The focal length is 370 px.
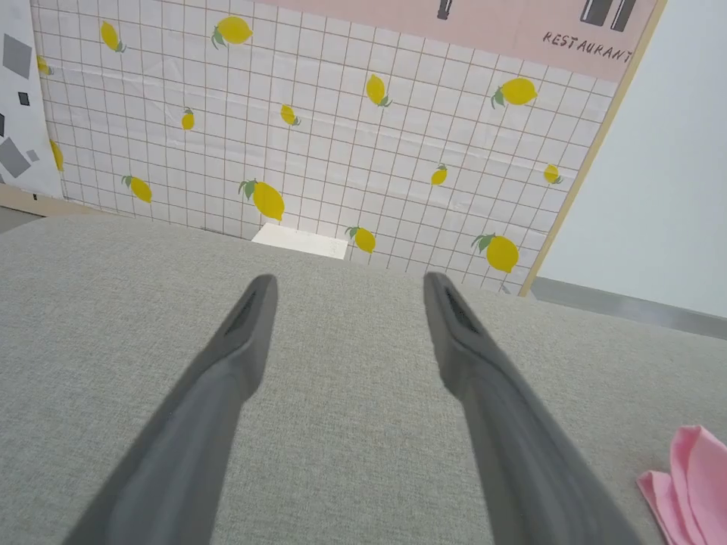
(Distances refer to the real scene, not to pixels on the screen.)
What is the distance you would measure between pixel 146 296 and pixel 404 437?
0.220 metres

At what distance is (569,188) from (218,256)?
0.719 meters

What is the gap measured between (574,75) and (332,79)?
0.443 m

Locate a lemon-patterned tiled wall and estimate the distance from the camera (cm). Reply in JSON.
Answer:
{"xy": [338, 129], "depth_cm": 75.6}

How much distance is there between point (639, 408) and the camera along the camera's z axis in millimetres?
301

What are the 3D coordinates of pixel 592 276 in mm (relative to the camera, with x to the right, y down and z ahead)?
(623, 10, 1064)

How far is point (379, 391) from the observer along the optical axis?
0.255 metres

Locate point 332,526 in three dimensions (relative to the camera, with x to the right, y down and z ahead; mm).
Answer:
(-15, 121, 180)

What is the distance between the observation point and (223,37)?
678mm

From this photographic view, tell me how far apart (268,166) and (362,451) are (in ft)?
2.326

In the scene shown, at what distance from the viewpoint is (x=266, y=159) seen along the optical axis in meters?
0.795

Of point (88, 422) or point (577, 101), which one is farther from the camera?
point (577, 101)

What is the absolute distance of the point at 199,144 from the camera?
78.7 cm

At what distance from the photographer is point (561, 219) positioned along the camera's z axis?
816mm

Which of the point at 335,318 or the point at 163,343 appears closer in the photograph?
the point at 163,343

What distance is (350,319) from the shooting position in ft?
1.035

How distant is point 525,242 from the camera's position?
33.31 inches

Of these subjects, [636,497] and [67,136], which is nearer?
[636,497]

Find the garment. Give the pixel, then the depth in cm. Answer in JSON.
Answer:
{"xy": [722, 491], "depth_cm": 23.7}
